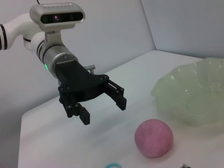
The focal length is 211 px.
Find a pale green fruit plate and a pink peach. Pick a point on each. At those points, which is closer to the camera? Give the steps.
Pale green fruit plate: pixel (191, 95), depth: about 49.9 cm
Pink peach: pixel (154, 137), depth: about 35.8 cm
Depths: 35.8 < 49.9
Answer: pink peach
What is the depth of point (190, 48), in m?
0.722
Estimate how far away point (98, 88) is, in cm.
34.7
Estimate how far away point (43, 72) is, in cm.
81.0
